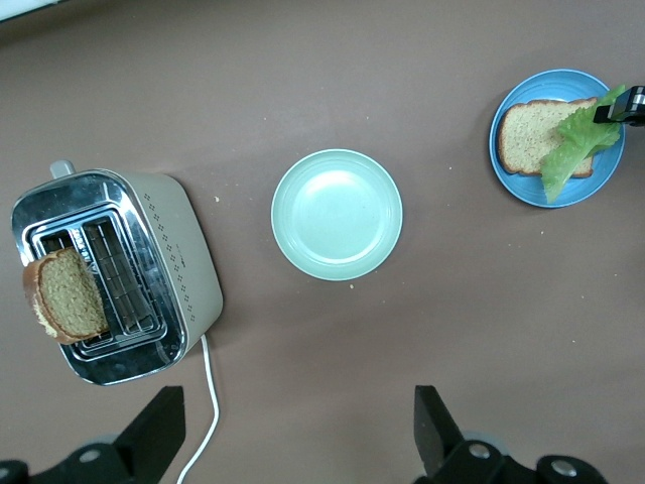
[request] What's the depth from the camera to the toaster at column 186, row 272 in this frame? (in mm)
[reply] Around 505 millimetres
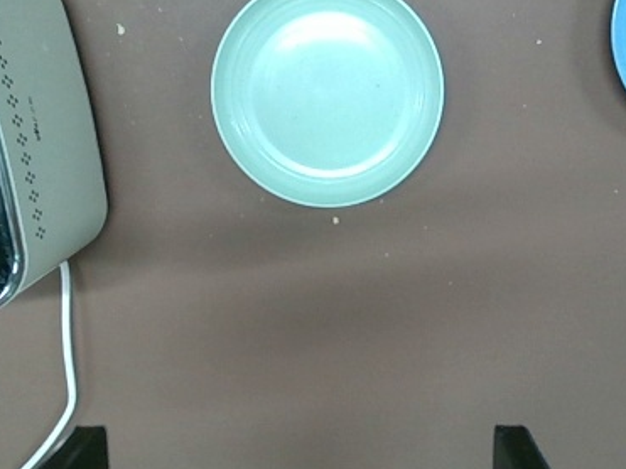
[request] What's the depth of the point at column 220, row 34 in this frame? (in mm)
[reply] Around 565 millimetres
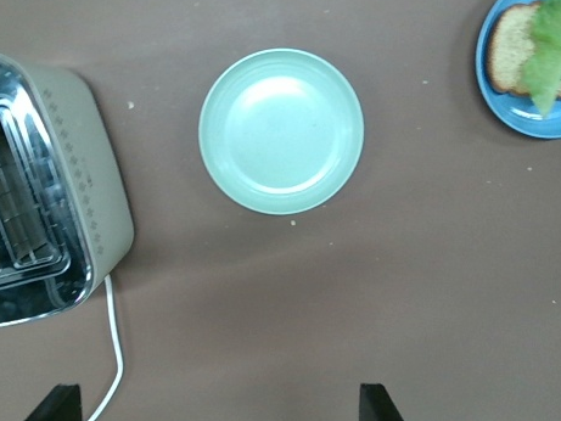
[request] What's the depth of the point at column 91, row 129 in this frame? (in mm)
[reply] Around 521 millimetres
